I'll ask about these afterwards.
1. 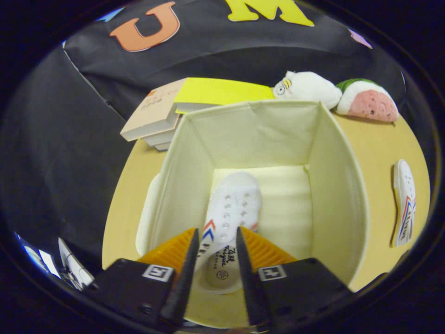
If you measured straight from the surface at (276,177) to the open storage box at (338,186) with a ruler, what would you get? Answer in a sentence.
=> My estimate is 5.5 in.
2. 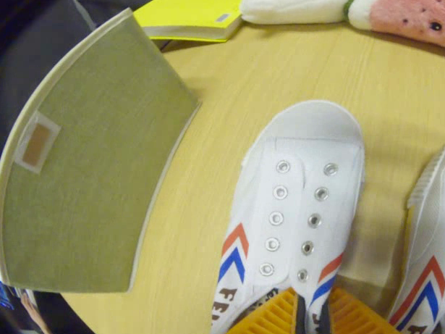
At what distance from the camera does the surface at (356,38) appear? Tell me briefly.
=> Approximately 8.3 in.
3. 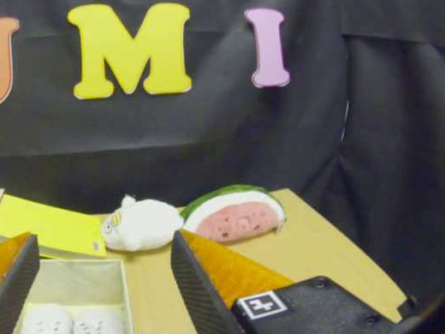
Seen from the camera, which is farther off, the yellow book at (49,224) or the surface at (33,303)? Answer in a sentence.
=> It's the yellow book at (49,224).
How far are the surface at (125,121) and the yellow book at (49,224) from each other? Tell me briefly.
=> roughly 14.2 in
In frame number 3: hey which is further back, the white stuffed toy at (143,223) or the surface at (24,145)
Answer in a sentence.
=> The surface at (24,145) is more distant.
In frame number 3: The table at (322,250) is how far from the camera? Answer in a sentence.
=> I'd say 23.1 in.
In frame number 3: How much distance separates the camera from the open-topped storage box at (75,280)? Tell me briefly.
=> Somewhere near 13.4 in.
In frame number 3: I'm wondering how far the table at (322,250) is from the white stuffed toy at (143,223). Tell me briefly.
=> Around 16.5 in, point to point.
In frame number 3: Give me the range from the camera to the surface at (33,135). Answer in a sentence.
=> The camera is 22.5 in from the surface at (33,135).
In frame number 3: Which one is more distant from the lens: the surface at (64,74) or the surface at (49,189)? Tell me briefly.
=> the surface at (49,189)
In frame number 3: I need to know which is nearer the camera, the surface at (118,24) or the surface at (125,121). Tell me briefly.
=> Should be the surface at (118,24).
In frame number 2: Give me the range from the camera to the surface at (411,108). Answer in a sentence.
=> I'd estimate 5.8 in.
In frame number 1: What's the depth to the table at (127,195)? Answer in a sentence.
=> I'd say 14.9 in.
